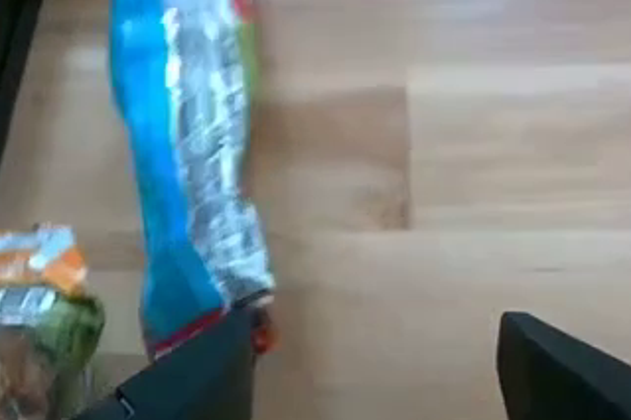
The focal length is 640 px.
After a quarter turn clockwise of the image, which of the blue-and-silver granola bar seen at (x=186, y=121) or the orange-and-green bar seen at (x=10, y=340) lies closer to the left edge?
the orange-and-green bar

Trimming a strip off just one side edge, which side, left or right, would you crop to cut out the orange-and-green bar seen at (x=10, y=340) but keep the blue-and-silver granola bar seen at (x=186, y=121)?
left

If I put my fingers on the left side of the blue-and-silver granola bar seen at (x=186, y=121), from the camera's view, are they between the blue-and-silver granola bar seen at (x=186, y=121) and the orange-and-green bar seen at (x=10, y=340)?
yes

